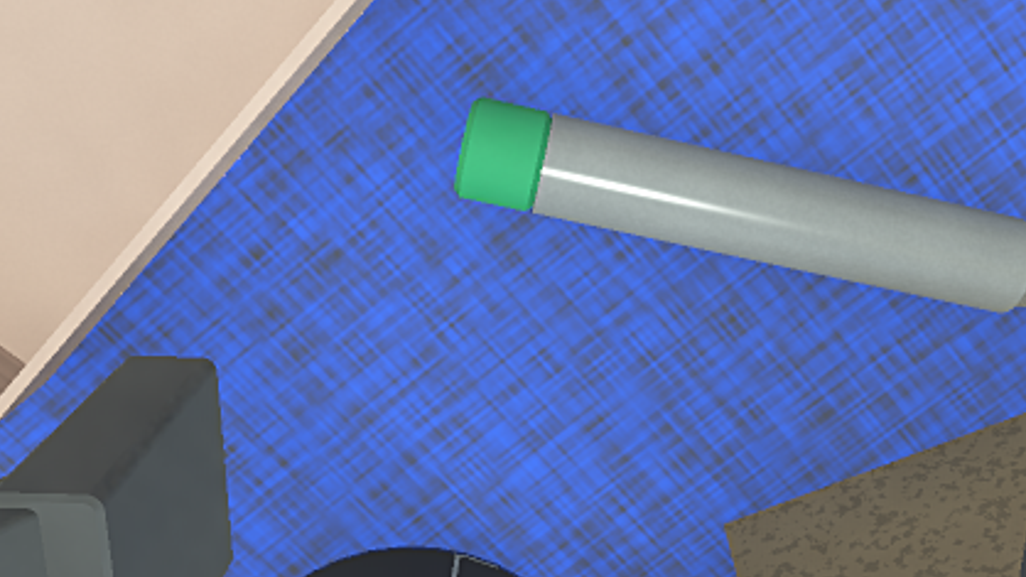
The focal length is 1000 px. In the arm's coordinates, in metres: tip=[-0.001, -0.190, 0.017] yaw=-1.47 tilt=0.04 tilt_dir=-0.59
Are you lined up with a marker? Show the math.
Marker: pixel (781, 214)
Going straight down, the gripper lands at: (611, 281)
Offset right in the picture: about 0.025 m
Offset up in the picture: about 0.017 m
Picture right, in the arm's axes = (cos(yaw), sin(yaw)) = (cos(-1.47), sin(-1.47)) = (0.101, -0.995)
Picture up, in the arm's axes = (-sin(yaw), cos(yaw)) = (0.995, 0.101)
Move = offset right * picture right + offset up * picture up = 0.025 * (0.101, -0.995) + 0.017 * (0.995, 0.101) = (0.019, -0.023) m
New position = tip + move = (-0.001, -0.190) + (0.019, -0.023) = (0.018, -0.213) m
Length of the move = sqrt(0.019^2 + (-0.023)^2) = 0.030 m
Lined up (within 0.02 m)? 0.030 >= 0.02, so no
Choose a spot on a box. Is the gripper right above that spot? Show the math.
Box: pixel (970, 514)
Going straight down, the gripper lands at: (611, 281)
Offset right in the picture: about 0.058 m
Offset up in the picture: about -0.031 m
Picture right, in the arm's axes = (cos(yaw), sin(yaw)) = (cos(-1.47), sin(-1.47)) = (0.101, -0.995)
Picture up, in the arm's axes = (-sin(yaw), cos(yaw)) = (0.995, 0.101)
Move = offset right * picture right + offset up * picture up = 0.058 * (0.101, -0.995) + (-0.031) * (0.995, 0.101) = (-0.025, -0.061) m
New position = tip + move = (-0.001, -0.190) + (-0.025, -0.061) = (-0.026, -0.251) m
Length of the move = sqrt((-0.025)^2 + (-0.061)^2) = 0.066 m
Lined up (within 0.02 m)? 0.066 >= 0.02, so no
